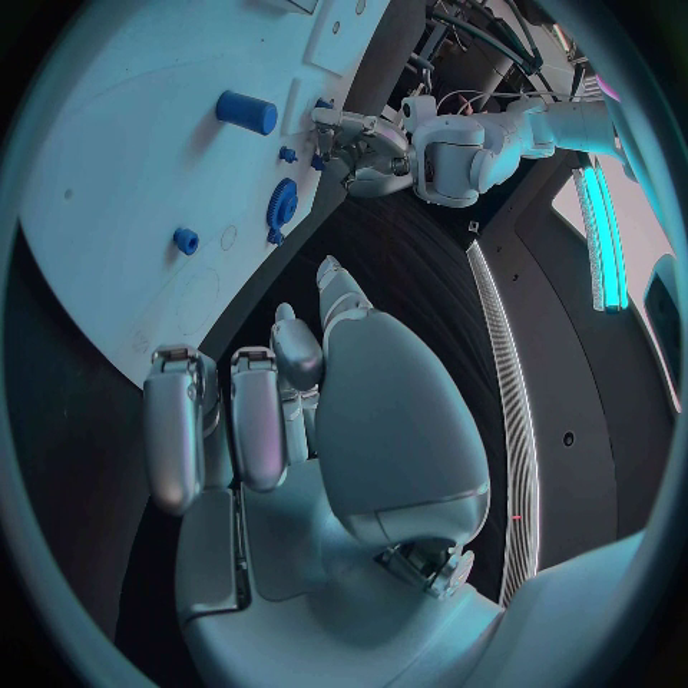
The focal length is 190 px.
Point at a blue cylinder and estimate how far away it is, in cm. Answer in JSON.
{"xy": [187, 242], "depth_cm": 9.5}
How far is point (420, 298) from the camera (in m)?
1.199
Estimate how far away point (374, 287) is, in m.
1.004
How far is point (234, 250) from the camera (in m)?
0.196
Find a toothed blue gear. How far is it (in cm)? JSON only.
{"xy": [283, 204], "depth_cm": 23.1}
